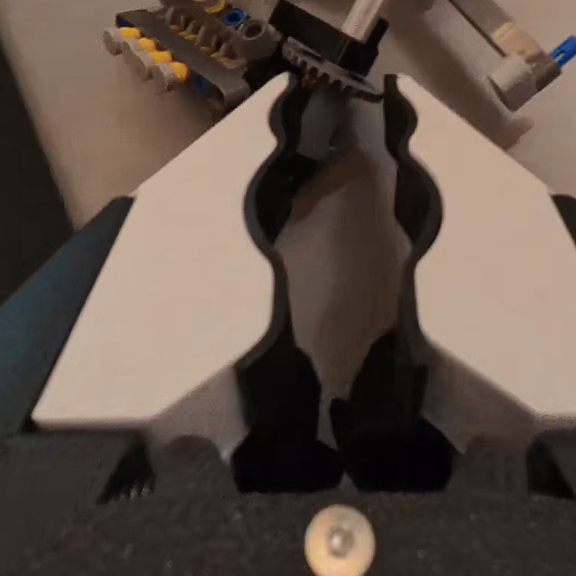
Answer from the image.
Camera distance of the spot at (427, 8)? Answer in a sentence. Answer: From where the picture was taken, the spot at (427, 8) is about 6.5in away.
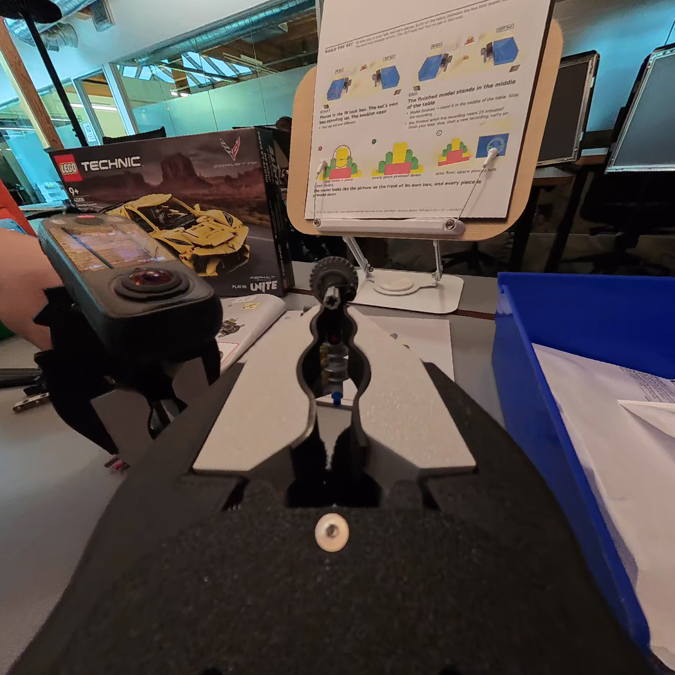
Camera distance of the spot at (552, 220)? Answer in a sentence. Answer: From where the picture was taken, the spot at (552, 220) is about 94.3in away.
